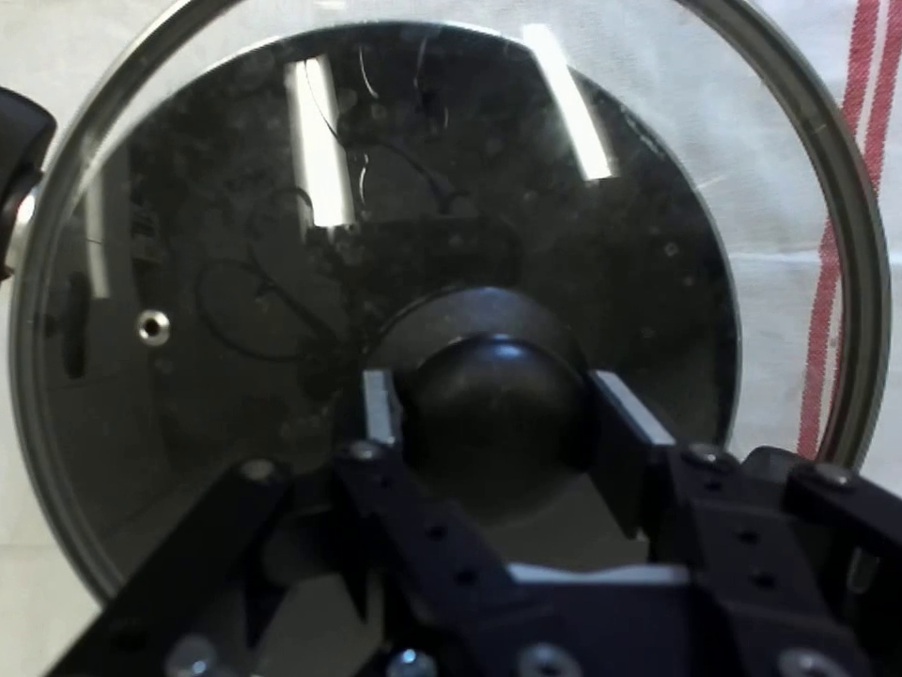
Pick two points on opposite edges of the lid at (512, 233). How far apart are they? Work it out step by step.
Actual span ≈ 24.1 cm
Opposite edges: (13, 322), (862, 172)
Apparent span = √((862 - 13)² + (322 - 172)²) = 862 px
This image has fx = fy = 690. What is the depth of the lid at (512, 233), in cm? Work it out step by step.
Distance from the camera = focal length × actual span / apparent span = 690 × 24.1 / 862 = 19.3 cm
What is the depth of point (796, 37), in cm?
31.3
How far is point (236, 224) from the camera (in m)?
0.196
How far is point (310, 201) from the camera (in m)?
0.195
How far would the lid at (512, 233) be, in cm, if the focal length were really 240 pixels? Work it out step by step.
Distance from the camera = focal length × actual span / apparent span = 240 × 24.1 / 862 = 6.7 cm
